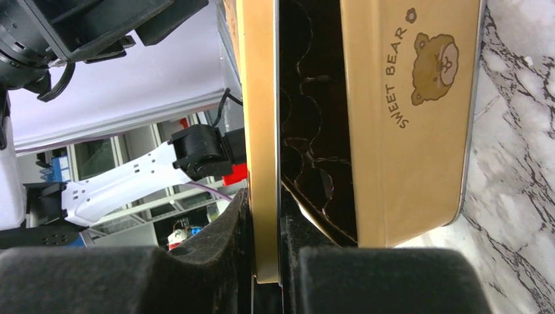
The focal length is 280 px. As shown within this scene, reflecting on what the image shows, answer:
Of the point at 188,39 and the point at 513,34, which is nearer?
the point at 513,34

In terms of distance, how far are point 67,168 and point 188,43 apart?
6.991 feet

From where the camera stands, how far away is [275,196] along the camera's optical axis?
0.104 metres

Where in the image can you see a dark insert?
(307, 137)

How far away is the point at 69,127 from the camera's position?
0.740m

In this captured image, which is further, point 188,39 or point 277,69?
point 188,39

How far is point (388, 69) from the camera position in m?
0.103

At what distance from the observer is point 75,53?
0.191 m

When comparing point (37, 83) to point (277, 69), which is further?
point (37, 83)

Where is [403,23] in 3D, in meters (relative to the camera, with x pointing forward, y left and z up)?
(0.100, -0.044, 0.048)

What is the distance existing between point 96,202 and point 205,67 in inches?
16.55

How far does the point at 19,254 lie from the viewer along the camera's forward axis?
0.033m

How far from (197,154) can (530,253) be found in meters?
0.409

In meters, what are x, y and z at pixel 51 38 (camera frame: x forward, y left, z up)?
(0.188, 0.153, 0.080)

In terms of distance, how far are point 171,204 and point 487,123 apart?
2443 millimetres

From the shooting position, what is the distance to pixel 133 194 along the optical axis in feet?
1.515

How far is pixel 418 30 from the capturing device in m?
0.102

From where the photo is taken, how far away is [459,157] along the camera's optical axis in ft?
0.417
